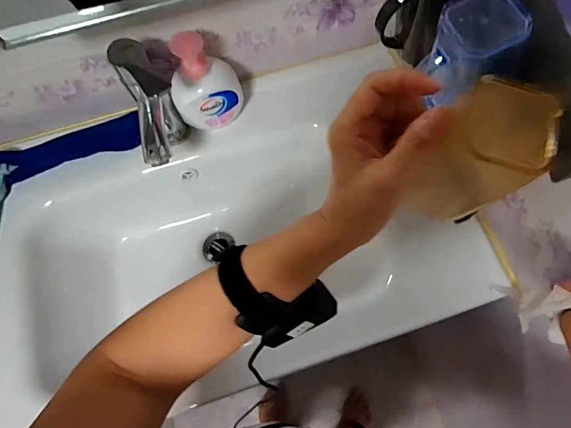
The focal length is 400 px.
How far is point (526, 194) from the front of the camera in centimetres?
46.9

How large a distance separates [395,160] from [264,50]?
480 mm

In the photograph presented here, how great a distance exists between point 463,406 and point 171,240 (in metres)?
0.924

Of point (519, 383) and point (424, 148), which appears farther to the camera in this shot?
point (519, 383)

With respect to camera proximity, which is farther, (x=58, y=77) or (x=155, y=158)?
(x=58, y=77)

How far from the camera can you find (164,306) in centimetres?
31.8

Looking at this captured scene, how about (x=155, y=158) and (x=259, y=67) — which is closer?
(x=155, y=158)

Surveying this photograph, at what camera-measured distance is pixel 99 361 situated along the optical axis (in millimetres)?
305

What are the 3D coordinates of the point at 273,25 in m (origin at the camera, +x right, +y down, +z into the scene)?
(-0.016, -0.286, 0.600)

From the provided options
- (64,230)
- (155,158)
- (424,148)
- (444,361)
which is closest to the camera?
(424,148)

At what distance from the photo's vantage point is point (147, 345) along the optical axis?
30.8 cm

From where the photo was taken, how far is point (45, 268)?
645mm

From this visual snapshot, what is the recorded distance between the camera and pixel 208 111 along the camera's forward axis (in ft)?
1.972

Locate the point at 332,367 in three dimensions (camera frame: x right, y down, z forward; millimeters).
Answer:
(151, 477, 1252)

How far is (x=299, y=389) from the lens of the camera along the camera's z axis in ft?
4.075

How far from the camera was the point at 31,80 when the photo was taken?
1.886 ft

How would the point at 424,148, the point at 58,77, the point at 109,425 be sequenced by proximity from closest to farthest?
the point at 424,148
the point at 109,425
the point at 58,77

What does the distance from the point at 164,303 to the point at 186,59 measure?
331 millimetres

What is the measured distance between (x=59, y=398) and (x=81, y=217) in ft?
1.432

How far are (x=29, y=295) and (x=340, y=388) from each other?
92.8cm

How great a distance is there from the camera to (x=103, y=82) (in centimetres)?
61.2

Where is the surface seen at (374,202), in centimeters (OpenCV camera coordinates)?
(5.7, -0.7, 24.7)

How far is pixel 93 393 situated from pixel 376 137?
26.4 cm
